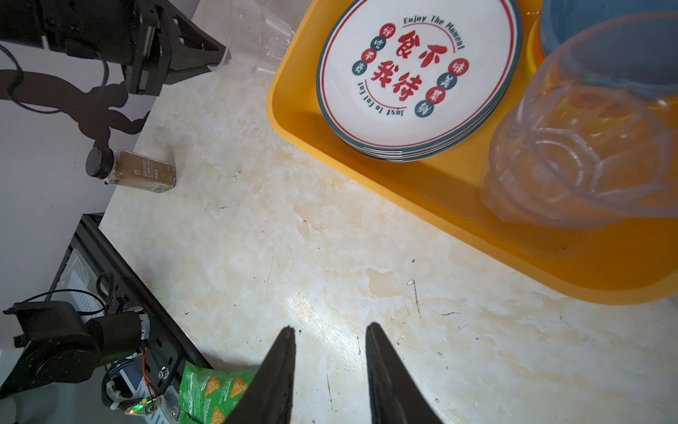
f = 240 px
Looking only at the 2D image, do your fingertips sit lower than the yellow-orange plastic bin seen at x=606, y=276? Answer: Yes.
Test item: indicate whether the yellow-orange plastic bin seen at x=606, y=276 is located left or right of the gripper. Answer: Right.
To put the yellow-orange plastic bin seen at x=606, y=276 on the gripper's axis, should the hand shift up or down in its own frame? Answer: Down.
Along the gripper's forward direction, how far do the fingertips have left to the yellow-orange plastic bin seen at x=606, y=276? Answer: 5.7 cm.
